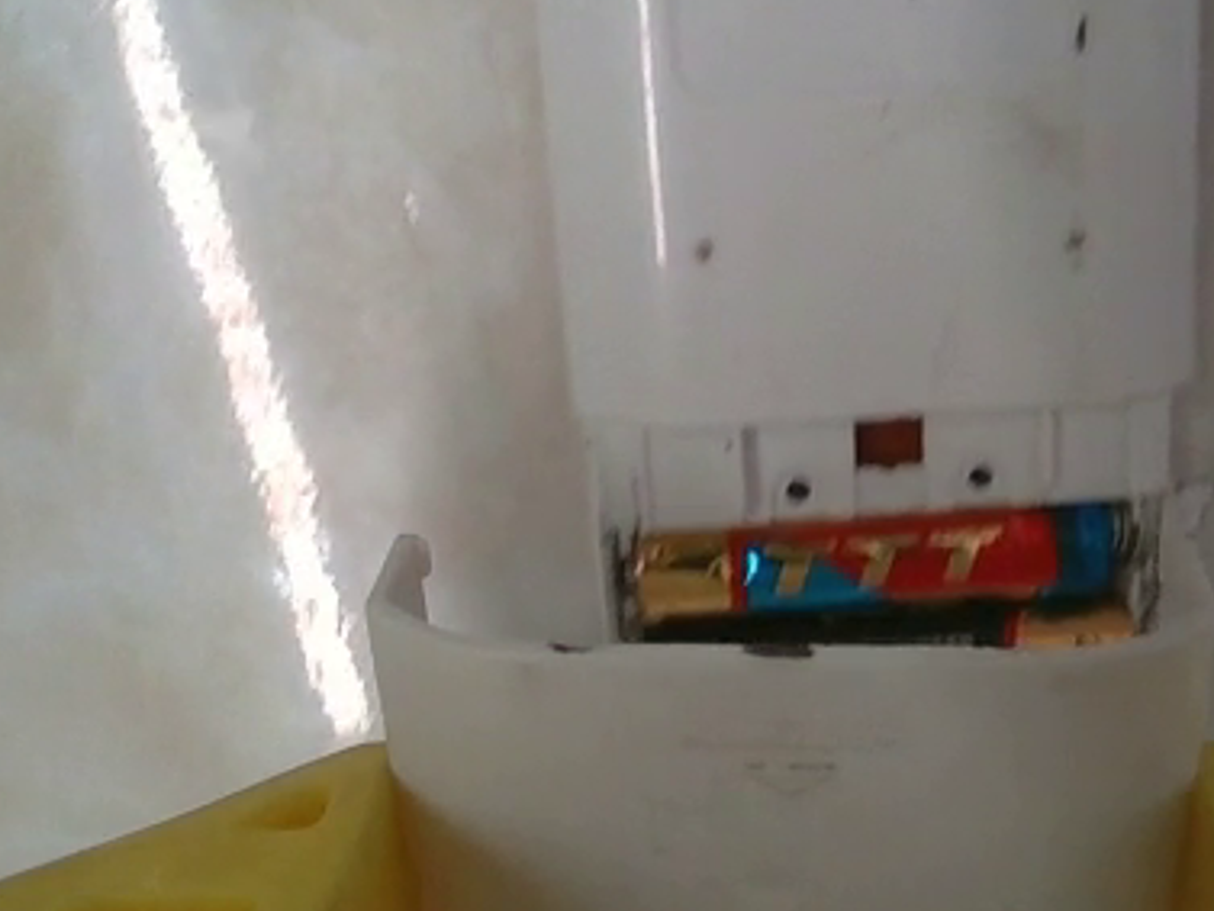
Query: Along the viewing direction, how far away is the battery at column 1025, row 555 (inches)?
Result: 4.4 inches.
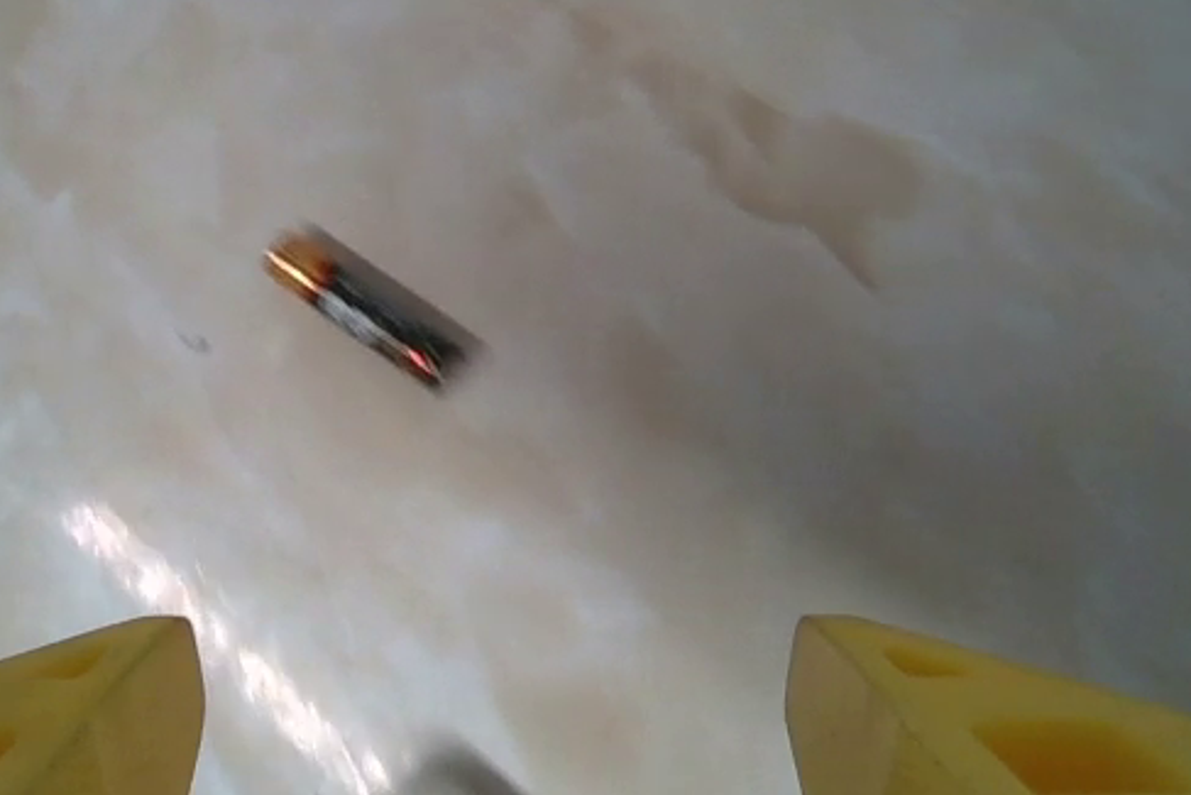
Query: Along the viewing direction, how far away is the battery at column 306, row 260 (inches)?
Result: 7.5 inches.
